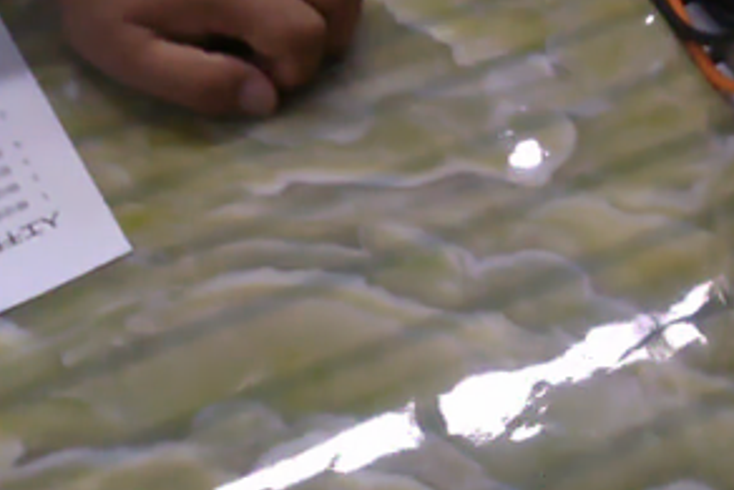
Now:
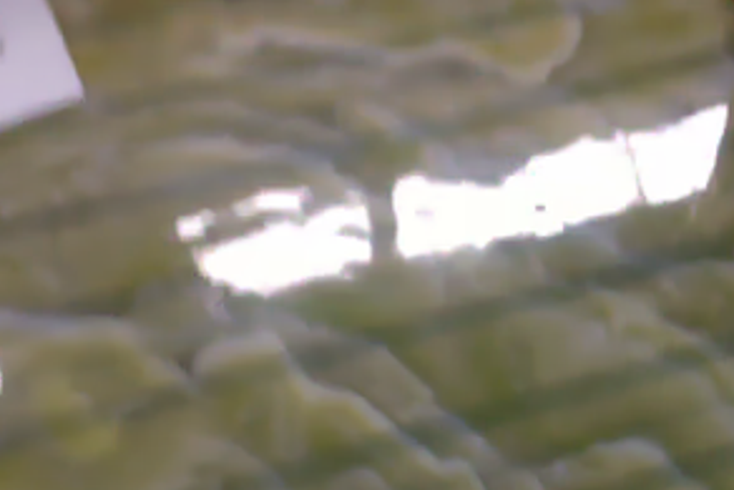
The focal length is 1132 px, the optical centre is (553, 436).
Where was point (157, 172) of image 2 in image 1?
[204, 310]
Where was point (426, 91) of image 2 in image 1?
[441, 205]
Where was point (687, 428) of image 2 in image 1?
[733, 464]
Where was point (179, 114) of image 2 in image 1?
[219, 258]
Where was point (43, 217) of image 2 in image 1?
[104, 363]
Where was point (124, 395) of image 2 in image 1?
out of view
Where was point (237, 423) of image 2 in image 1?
out of view
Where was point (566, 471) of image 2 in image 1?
out of view
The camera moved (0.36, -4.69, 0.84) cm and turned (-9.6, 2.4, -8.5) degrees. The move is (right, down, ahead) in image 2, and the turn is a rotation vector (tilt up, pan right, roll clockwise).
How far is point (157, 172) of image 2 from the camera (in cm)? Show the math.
In image 1: (204, 310)
Lens distortion: small
Corrected for the turn = (204, 310) rotated by (9.6, -2.4, 8.5) degrees = (175, 52)
Shift in y = 52 - 172 = -120 px
Pixels from centre = 52 - 436 = -384 px
Depth = (focal length × move down - pixels from centre × move ahead) / shift = (1132 × (-4.69) - (-384) × 0.84) / (-120) = (-5309.08 - (-322.56)) / (-120) = -4986.52 / (-120) = 41.6 cm
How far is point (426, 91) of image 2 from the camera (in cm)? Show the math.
In image 1: (441, 205)
Lens distortion: small
Corrected for the turn = (441, 205) rotated by (9.6, -2.4, 8.5) degrees = (438, -21)
Shift in y = -21 - 91 = -112 px
Pixels from centre = -21 - 436 = -457 px
Depth = (focal length × move down - pixels from centre × move ahead) / shift = (1132 × (-4.69) - (-457) × 0.84) / (-112) = (-5309.08 - (-383.88)) / (-112) = -4925.2 / (-112) = 44.0 cm
